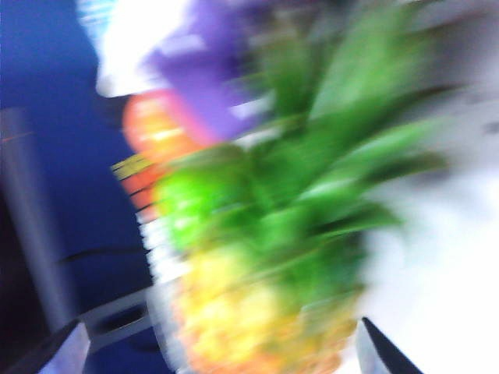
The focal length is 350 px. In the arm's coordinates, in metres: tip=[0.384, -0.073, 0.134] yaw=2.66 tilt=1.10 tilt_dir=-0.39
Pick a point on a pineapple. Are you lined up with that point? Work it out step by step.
Pineapple: at (270, 287)
Going straight down, the gripper lands at: (486, 213)
Offset right in the image ≈ -0.020 m
Offset up in the image ≈ -0.024 m
Image right, in the arm's axes = (cos(yaw), sin(yaw)) = (cos(2.66), sin(2.66)) = (-0.886, 0.463)
Image up, in the arm's axes = (-sin(yaw), cos(yaw)) = (-0.463, -0.886)
Move = offset right * image right + offset up * image up = -0.020 * (-0.886, 0.463) + (-0.024) * (-0.463, -0.886) = (0.029, 0.012) m
Target = tip + move = (0.384, -0.073) + (0.029, 0.012) = (0.413, -0.061) m
Distance to move = sqrt(0.029^2 + 0.012^2) = 0.031 m
Lined up (within 0.02 m)? 0.031 >= 0.02, so no
